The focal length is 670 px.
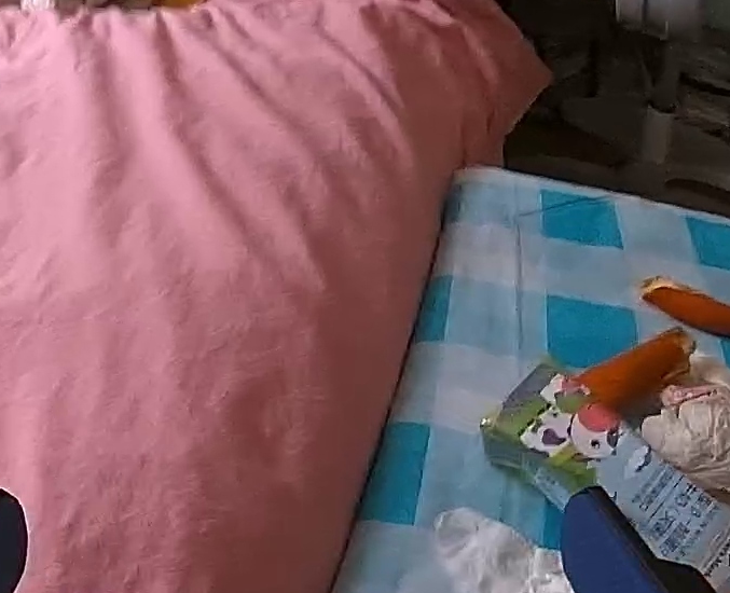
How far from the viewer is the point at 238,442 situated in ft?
0.945

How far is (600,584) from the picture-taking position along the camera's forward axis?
0.100m

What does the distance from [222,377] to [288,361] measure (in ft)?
0.113

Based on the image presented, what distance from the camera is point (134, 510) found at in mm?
246

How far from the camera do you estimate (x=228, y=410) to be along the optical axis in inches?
11.78

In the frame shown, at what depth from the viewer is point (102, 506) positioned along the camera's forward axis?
0.244 meters

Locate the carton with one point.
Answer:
[554, 439]

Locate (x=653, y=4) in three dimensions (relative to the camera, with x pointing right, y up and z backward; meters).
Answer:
(0.327, 0.319, -0.638)

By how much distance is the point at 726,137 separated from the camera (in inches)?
34.46

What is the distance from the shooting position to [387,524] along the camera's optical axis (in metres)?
0.293

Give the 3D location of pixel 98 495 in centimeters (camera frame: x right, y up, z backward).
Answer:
(-10.8, -8.2, -24.8)

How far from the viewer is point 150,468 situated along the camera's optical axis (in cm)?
26.6
